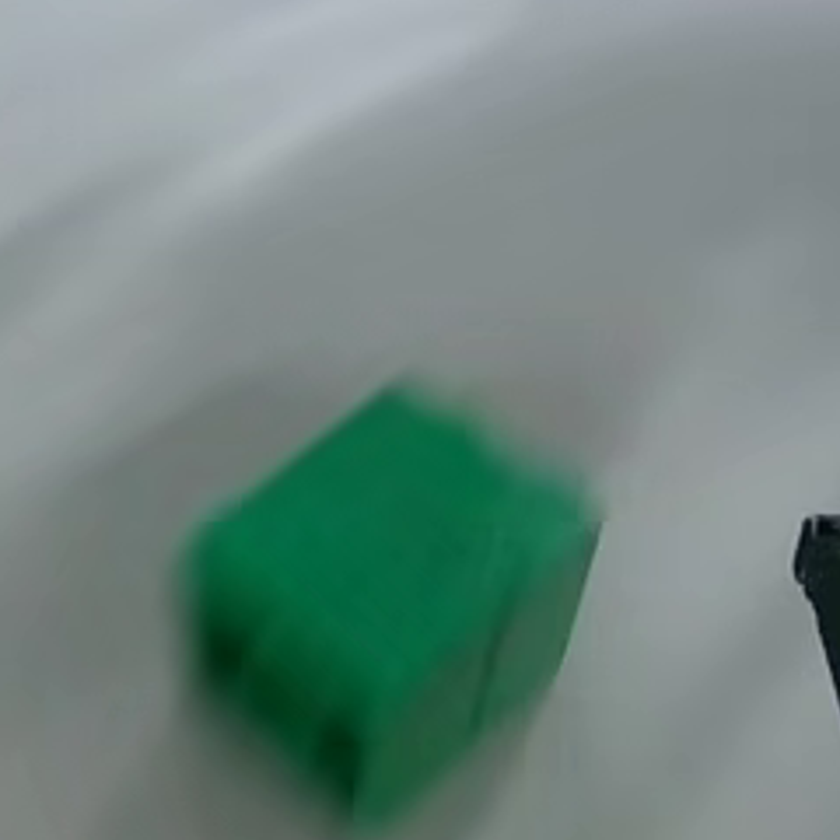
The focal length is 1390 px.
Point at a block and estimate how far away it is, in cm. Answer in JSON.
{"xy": [383, 593], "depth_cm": 15.6}
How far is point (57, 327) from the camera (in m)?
0.230
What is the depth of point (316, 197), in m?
0.254
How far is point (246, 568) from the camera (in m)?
0.159
